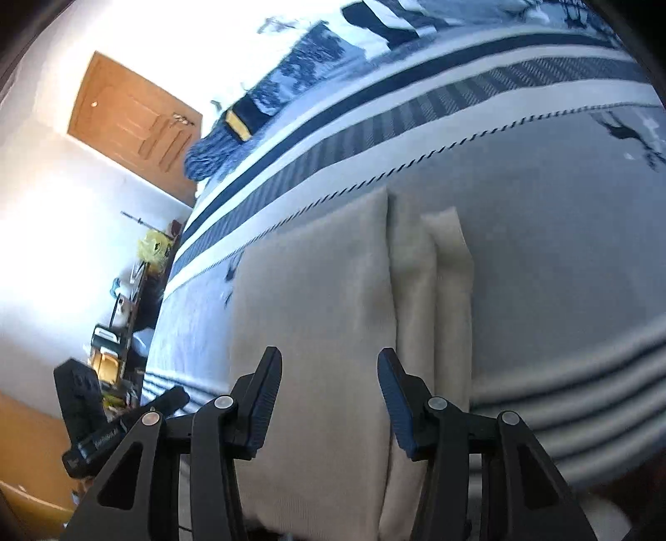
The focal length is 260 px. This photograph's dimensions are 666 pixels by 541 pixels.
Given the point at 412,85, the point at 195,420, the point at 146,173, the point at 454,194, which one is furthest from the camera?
the point at 146,173

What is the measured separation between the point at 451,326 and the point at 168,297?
2.715ft

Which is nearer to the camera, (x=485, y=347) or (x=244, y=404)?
(x=244, y=404)

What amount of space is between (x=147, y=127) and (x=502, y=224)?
2511mm

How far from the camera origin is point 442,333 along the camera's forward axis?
161 millimetres

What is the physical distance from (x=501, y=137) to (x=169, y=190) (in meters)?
2.805

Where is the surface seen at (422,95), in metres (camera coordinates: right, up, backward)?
(0.143, 0.299, -0.300)

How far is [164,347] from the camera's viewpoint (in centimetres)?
56.6

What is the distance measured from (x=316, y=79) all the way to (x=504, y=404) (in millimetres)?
935

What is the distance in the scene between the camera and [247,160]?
712mm

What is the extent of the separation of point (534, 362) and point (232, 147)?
1.125 meters

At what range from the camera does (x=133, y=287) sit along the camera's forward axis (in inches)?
55.52

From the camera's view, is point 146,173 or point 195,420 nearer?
point 195,420

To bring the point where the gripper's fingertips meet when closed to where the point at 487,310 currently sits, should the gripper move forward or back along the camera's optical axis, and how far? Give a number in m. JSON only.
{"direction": "forward", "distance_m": 0.034}

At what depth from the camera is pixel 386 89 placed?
37.4 cm

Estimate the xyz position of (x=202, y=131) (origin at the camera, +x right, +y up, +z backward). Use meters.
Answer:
(-0.734, 0.880, -1.120)

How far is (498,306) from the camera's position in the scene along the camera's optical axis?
159mm

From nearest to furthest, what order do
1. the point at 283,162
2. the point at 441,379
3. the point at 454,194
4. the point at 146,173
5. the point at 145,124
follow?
the point at 441,379, the point at 454,194, the point at 283,162, the point at 145,124, the point at 146,173

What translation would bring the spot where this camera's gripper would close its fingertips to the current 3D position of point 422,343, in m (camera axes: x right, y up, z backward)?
(0.057, -0.001, -0.025)

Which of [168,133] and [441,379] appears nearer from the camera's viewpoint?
[441,379]

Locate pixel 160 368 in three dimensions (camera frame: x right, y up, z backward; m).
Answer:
(-0.451, -0.216, -0.540)

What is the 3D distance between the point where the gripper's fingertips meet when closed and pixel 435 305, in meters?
0.083

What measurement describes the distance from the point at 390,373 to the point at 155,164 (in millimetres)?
2694

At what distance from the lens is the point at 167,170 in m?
1.900

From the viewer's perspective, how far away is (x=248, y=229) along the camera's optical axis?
0.458 m

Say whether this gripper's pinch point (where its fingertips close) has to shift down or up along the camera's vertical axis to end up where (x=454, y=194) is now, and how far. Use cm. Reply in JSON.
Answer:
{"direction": "up", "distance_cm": 12.4}

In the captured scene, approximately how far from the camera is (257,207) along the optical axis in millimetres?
477
